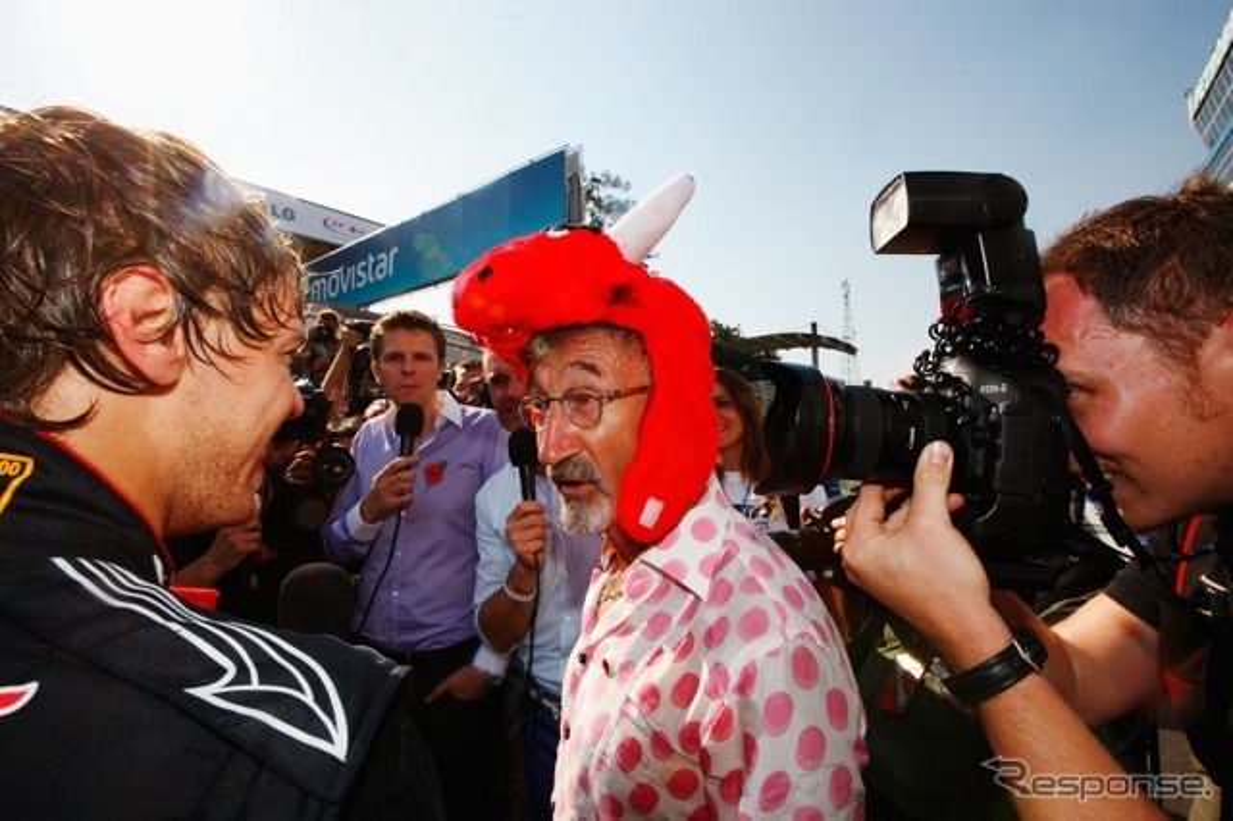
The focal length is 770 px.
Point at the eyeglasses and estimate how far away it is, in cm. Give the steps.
Location: (573, 407)
Edge pixels: (519, 415), (650, 388)
Apparent span = √((650 - 519)² + (415 - 388)²) = 134 px
True span ≈ 14.1 cm
Depth = focal length · true span / apparent span = 770 · 14.1 / 134 = 81.0 cm
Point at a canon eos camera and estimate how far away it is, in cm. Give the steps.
Location: (950, 380)
Edge pixels: (962, 176), (1000, 584)
Apparent span = √((1000 - 962)² + (584 - 176)²) = 410 px
True span ≈ 31.6 cm
Depth = focal length · true span / apparent span = 770 · 31.6 / 410 = 59.3 cm
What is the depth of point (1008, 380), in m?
0.574
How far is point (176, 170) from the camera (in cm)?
47.2
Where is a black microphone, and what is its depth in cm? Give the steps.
Location: (524, 459)
Edge pixels: (521, 428), (530, 500)
Apparent span = √((530 - 521)² + (500 - 428)²) = 73 px
True span ≈ 9.9 cm
Depth = focal length · true span / apparent span = 770 · 9.9 / 73 = 104.4 cm
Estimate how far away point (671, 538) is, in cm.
71.4
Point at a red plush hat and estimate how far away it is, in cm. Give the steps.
Location: (627, 303)
Edge pixels: (550, 230), (700, 496)
Apparent span = √((700 - 550)² + (496 - 230)²) = 305 px
True span ≈ 31.2 cm
Depth = focal length · true span / apparent span = 770 · 31.2 / 305 = 78.8 cm
